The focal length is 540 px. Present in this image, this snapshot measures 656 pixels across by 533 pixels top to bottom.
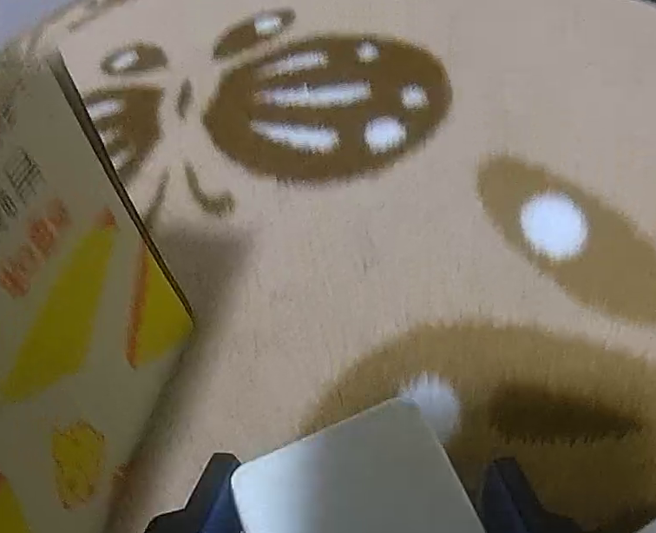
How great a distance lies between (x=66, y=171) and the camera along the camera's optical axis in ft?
0.354

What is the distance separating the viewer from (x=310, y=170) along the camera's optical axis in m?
0.208

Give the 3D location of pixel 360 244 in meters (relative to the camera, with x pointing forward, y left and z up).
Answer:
(0.183, -0.011, 0.008)

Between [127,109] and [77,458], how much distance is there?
0.617 ft

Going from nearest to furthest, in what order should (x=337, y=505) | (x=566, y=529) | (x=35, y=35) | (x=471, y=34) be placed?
(x=566, y=529)
(x=337, y=505)
(x=471, y=34)
(x=35, y=35)

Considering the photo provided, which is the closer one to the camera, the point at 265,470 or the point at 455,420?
the point at 265,470

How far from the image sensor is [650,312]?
0.498 ft

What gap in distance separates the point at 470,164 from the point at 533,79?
74mm

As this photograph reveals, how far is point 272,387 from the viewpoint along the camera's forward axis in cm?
15.8

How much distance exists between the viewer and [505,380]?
148 mm

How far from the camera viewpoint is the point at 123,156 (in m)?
0.235

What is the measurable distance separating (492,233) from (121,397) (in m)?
0.131

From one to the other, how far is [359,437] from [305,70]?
196 millimetres

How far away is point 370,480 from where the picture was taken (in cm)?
10.2

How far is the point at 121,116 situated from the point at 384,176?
5.64 inches

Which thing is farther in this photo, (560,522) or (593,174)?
(593,174)

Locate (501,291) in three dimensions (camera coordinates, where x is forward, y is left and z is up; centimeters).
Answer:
(16.5, -5.6, -0.7)

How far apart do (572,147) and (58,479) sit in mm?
215

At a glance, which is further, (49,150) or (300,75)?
(300,75)

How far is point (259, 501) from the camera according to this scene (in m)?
0.099

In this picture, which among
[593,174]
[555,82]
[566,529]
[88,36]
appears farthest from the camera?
[88,36]

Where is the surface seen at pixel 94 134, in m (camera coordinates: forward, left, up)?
(0.115, 0.055, 0.032)

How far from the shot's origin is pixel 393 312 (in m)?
0.166
